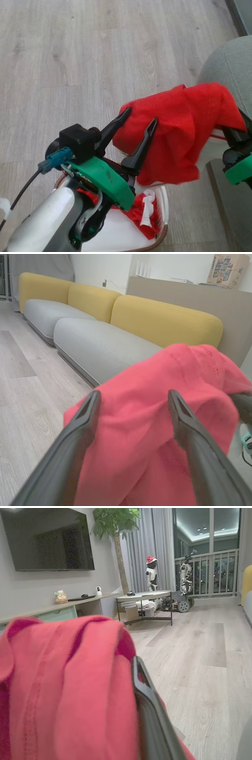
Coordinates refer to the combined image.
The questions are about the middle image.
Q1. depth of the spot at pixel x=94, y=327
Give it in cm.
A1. 140.1 centimetres

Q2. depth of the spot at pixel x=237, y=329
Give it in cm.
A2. 117.0 centimetres

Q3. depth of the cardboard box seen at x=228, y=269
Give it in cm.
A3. 127.7 centimetres

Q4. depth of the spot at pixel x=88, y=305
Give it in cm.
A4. 216.2 centimetres

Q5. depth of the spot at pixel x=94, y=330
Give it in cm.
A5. 130.8 centimetres

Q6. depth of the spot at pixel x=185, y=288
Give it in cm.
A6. 146.0 centimetres

